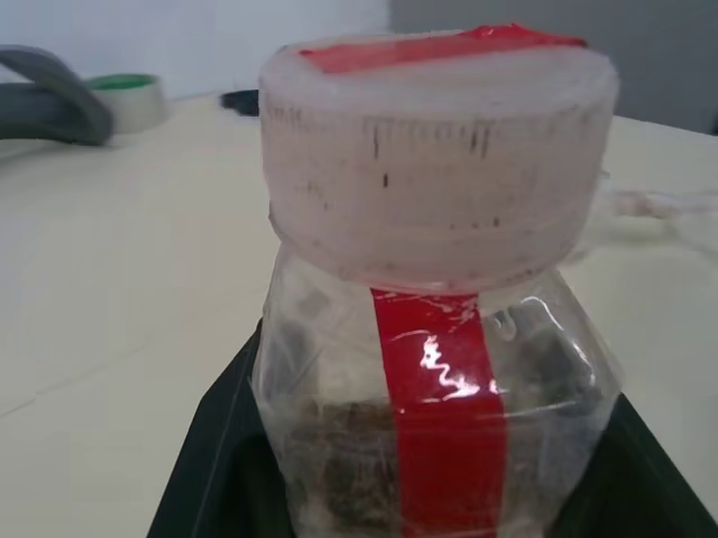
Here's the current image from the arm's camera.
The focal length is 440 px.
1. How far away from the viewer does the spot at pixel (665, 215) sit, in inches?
The camera is 13.0 in from the spot at pixel (665, 215).
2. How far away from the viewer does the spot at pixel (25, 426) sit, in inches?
The camera is 7.3 in from the spot at pixel (25, 426).
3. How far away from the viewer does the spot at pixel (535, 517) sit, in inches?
The camera is 2.5 in from the spot at pixel (535, 517).
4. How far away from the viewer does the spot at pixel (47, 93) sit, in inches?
The camera is 15.8 in from the spot at pixel (47, 93).
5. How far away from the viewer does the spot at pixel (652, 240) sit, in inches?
The camera is 12.1 in from the spot at pixel (652, 240).
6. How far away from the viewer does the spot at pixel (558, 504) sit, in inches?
The camera is 2.5 in from the spot at pixel (558, 504).
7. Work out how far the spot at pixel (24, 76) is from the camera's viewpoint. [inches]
It's 15.5 in away.
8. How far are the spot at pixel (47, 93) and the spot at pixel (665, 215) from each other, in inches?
Looks like 21.3 in.
